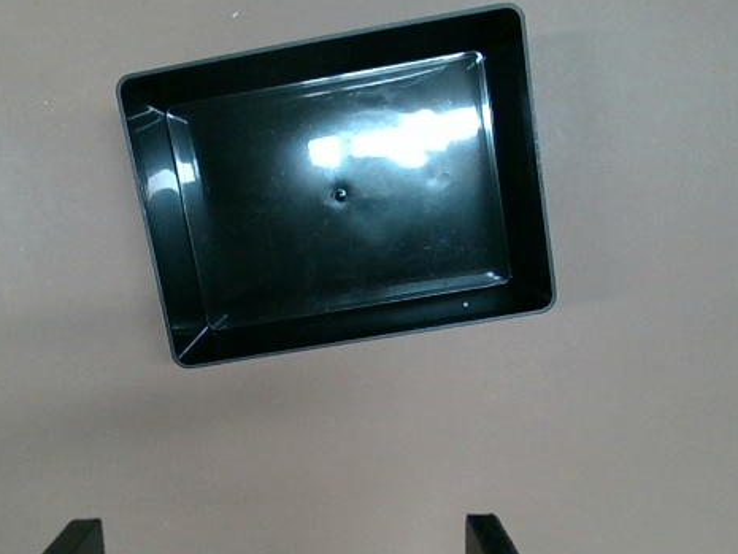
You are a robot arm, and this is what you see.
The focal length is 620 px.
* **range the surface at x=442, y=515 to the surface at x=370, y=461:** 96 mm
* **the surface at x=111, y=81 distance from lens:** 576 mm
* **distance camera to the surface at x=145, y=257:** 598 mm
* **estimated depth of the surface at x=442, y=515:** 640 mm
